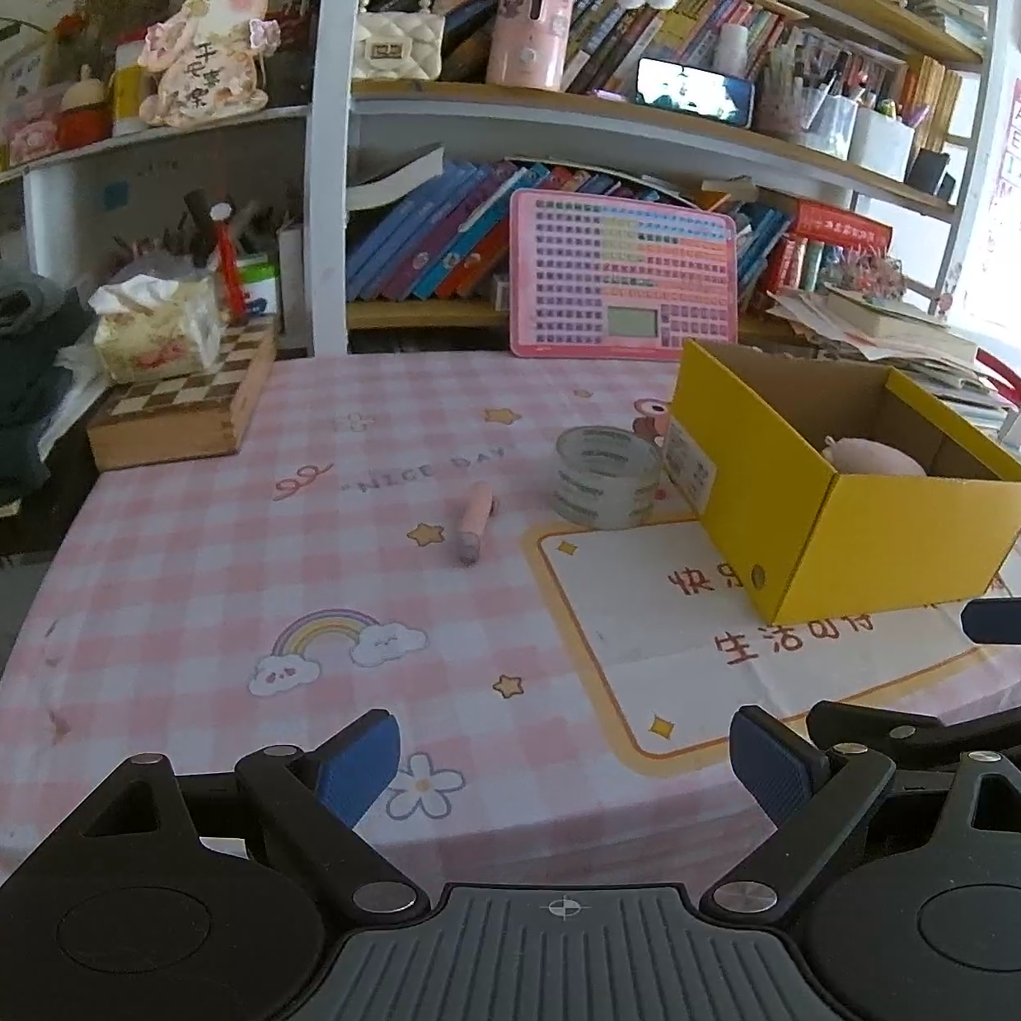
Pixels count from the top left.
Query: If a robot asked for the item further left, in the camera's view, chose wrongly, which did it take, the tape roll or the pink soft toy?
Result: the pink soft toy
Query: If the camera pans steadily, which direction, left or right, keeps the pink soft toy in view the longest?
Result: right
